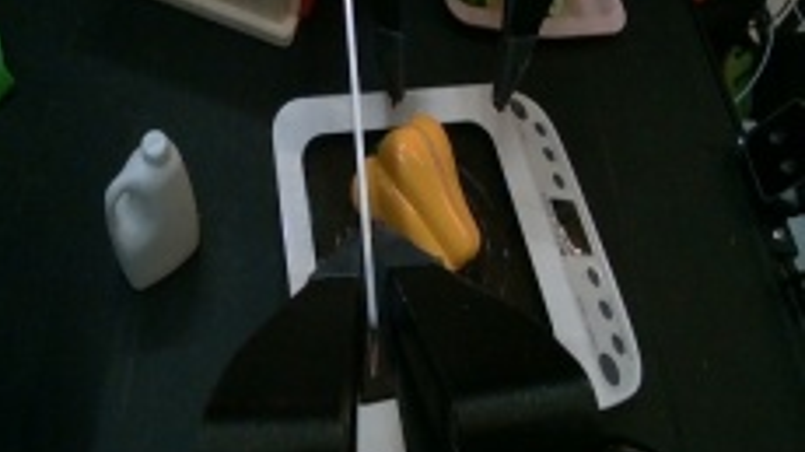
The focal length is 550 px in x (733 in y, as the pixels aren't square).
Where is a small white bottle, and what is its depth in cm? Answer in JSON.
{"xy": [148, 204], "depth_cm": 24.3}
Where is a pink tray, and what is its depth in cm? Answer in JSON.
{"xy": [593, 8], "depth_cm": 40.5}
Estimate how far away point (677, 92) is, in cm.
38.5
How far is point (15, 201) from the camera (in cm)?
28.3
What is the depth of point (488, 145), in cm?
31.2
